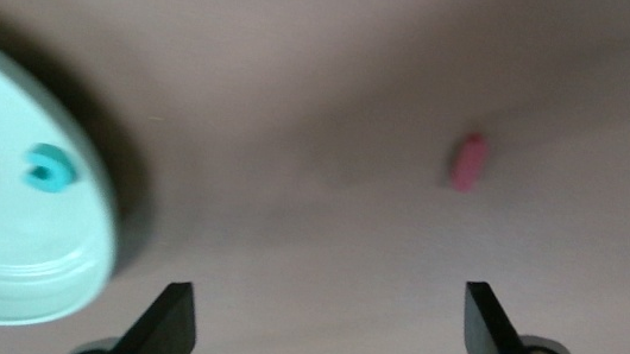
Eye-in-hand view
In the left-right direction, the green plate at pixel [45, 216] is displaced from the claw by 15.5 centimetres to the left.
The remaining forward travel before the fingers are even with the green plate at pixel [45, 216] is 7.6 centimetres.
